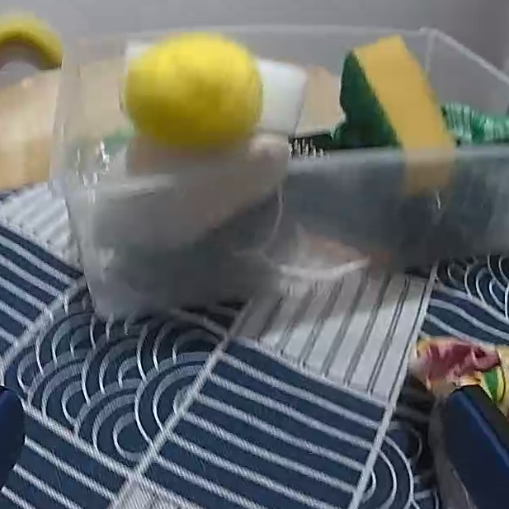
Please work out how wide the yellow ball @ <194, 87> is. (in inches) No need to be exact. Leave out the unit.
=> 2
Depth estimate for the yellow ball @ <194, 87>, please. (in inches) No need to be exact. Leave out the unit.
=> 6
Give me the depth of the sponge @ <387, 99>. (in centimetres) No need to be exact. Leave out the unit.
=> 20
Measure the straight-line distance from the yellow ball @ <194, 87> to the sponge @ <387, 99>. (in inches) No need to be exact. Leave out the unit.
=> 4
